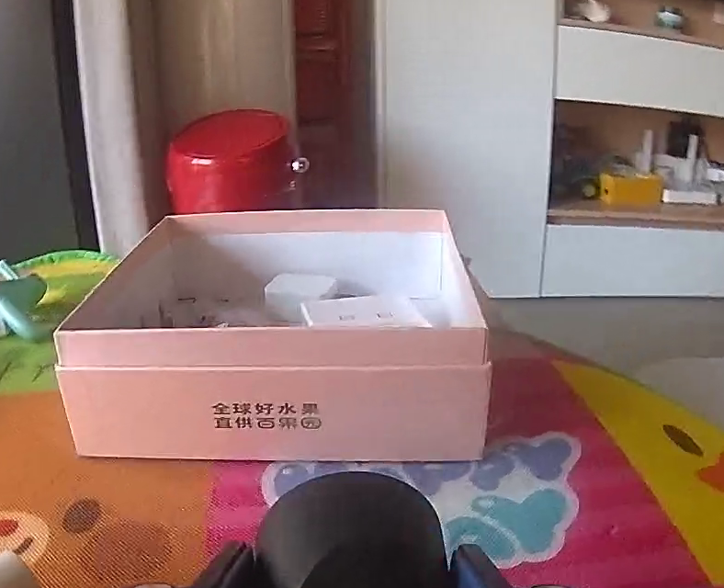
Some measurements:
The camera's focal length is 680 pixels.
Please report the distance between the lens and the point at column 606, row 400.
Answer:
0.357 m
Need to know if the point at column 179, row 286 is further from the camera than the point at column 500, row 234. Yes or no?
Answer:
no
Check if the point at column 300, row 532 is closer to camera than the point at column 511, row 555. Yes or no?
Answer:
yes
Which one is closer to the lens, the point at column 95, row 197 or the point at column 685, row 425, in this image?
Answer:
the point at column 685, row 425
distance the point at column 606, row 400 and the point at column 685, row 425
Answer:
0.054 m
